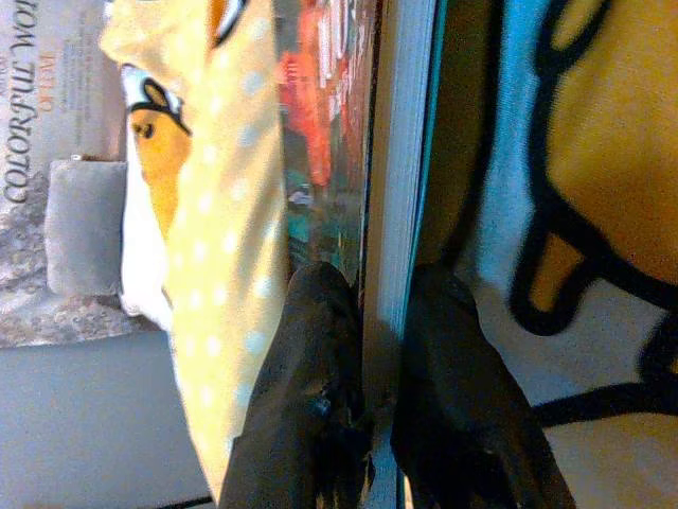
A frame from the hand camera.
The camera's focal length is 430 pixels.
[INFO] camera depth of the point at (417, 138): 7 cm
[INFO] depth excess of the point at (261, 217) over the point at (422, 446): 13 cm
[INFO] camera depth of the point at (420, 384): 7 cm
